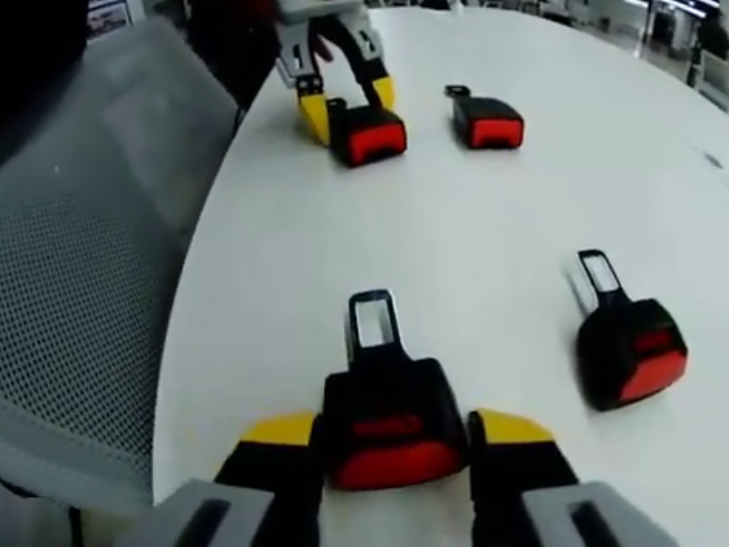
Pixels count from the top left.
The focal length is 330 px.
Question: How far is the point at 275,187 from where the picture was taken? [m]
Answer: 0.241 m

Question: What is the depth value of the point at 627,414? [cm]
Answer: 10.4 cm

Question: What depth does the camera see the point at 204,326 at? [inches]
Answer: 6.6 in

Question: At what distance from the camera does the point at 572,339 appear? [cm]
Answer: 13.4 cm

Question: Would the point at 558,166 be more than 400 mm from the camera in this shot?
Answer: no

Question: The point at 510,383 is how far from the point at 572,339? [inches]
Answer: 1.6 in

